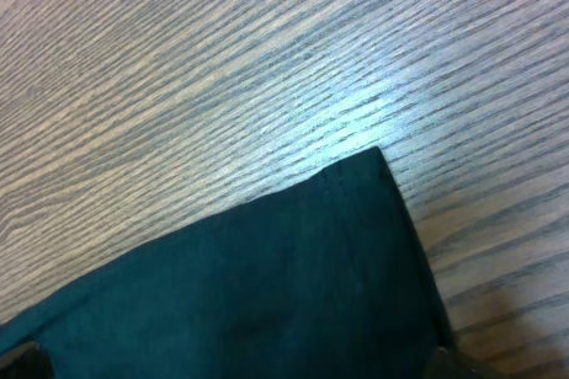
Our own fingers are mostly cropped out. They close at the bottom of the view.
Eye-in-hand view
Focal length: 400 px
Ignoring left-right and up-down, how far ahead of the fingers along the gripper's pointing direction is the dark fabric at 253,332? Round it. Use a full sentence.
The approach-axis offset between the TCP and the dark fabric at 253,332 is 6 centimeters.
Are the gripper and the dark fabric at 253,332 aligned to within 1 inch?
No
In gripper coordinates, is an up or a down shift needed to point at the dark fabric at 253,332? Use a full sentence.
In the gripper frame, the vertical direction toward the dark fabric at 253,332 is down.
